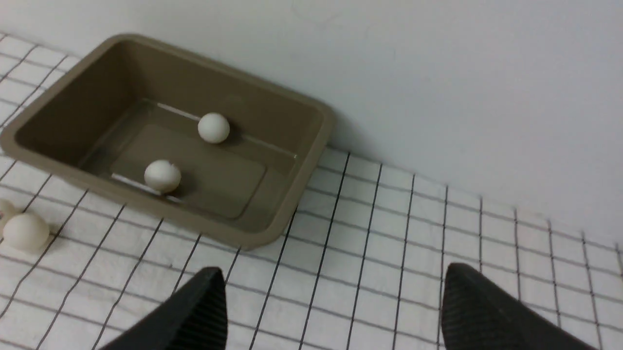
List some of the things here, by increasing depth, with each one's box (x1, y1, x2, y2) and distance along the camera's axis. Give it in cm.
- white ball: [3, 213, 50, 251]; 45.5 cm
- white ball: [0, 198, 18, 237]; 46.4 cm
- white ball: [144, 159, 181, 193]; 51.8 cm
- white ball: [198, 113, 230, 143]; 57.4 cm
- brown plastic bin: [0, 35, 335, 249]; 61.4 cm

